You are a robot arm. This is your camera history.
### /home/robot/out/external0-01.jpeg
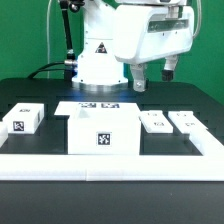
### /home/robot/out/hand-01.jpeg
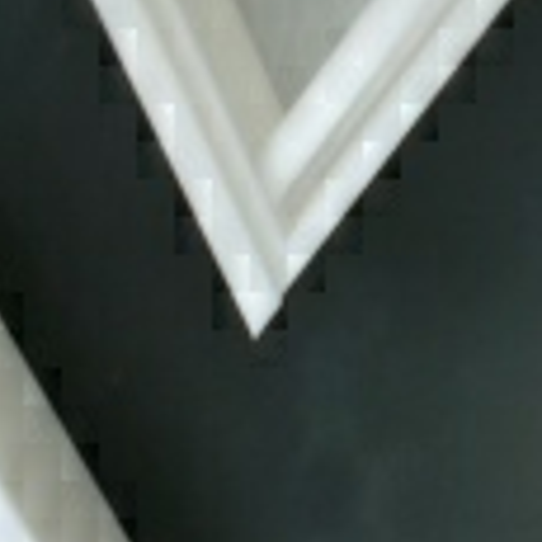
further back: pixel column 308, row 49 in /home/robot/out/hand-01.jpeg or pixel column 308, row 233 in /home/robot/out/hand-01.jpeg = Pixel column 308, row 49 in /home/robot/out/hand-01.jpeg.
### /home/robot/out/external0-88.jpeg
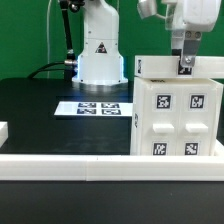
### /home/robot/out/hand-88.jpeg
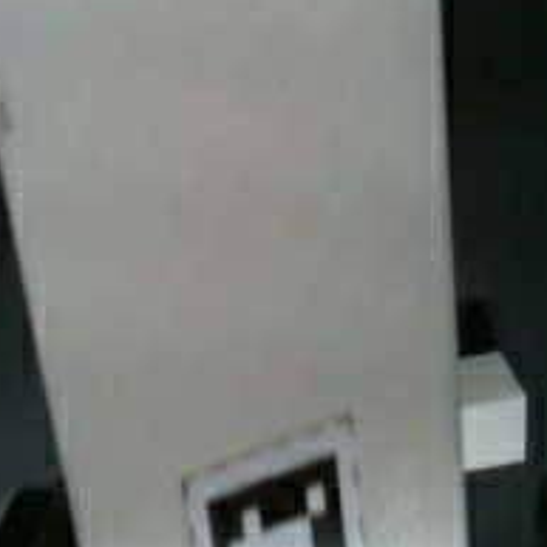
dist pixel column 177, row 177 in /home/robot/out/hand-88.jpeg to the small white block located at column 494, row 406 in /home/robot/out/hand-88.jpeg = 205 mm.
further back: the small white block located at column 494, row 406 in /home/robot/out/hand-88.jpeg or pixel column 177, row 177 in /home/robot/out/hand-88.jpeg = The small white block located at column 494, row 406 in /home/robot/out/hand-88.jpeg.
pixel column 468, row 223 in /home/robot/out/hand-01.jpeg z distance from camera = 189 mm.
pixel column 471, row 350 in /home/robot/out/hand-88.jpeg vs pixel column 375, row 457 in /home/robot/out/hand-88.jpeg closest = Pixel column 375, row 457 in /home/robot/out/hand-88.jpeg.
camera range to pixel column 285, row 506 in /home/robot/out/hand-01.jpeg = 205 mm.
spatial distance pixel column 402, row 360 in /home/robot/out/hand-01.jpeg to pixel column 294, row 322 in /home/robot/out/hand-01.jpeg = 30 mm.
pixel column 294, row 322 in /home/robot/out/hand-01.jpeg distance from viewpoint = 198 mm.
